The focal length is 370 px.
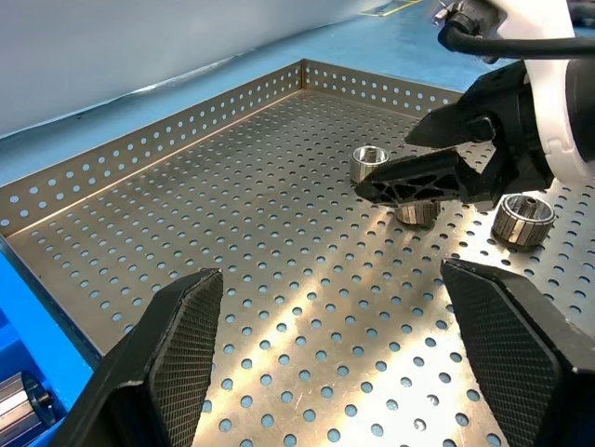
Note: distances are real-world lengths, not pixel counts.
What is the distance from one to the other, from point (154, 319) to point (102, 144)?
1.184 ft

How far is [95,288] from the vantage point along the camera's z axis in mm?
288

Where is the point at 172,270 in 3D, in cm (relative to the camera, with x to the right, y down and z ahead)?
(-10.4, 3.4, 29.9)

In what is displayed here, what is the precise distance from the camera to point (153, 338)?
6.7cm

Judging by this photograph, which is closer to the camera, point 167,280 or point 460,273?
point 460,273

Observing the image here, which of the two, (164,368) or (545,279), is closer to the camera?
(164,368)

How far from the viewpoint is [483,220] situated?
323 millimetres

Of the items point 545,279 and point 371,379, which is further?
point 545,279

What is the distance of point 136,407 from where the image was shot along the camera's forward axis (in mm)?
60

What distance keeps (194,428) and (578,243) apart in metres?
0.332

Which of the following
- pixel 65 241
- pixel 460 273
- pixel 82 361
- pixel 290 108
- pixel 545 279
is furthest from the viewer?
pixel 290 108

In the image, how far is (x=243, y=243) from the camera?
32.0 cm

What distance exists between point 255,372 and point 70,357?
11.1 cm

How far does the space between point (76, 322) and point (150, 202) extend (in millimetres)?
143

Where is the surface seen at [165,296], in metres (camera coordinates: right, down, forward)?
(-0.030, 0.015, 0.081)

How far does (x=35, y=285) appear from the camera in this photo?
0.877 feet

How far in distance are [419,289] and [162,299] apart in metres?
0.229

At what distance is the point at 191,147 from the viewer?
1.498 ft

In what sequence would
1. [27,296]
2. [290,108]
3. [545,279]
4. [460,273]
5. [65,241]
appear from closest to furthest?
[460,273]
[27,296]
[545,279]
[65,241]
[290,108]

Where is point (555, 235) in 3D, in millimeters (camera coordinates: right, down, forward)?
(214, 5, 303)

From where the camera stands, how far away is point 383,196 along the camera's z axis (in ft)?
0.875

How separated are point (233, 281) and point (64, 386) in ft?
0.501

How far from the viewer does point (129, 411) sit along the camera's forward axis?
0.197 feet
